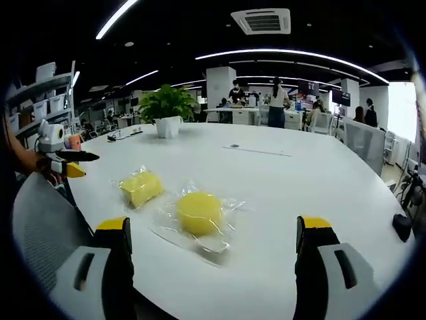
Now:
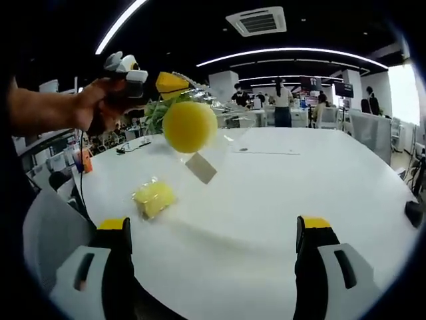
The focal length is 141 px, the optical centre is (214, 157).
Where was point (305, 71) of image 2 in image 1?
[303, 75]
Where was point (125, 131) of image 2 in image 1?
[118, 118]
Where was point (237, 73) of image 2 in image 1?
[236, 70]
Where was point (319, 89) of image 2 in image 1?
[316, 94]
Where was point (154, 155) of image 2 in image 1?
[145, 144]
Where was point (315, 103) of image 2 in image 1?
[311, 107]
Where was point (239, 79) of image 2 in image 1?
[237, 75]
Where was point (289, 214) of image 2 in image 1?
[279, 214]
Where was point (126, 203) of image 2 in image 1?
[113, 191]
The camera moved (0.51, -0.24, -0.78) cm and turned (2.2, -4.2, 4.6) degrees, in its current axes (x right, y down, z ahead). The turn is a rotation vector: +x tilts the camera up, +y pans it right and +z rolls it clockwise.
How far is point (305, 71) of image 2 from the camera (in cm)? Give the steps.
Same point in image 1: (303, 75)
Lens distortion: too large to triangulate
Depth by eye ≈ 423.6 cm
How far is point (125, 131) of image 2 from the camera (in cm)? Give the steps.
Same point in image 1: (118, 118)
Lens distortion: too large to triangulate
Depth by eye ≈ 516.4 cm
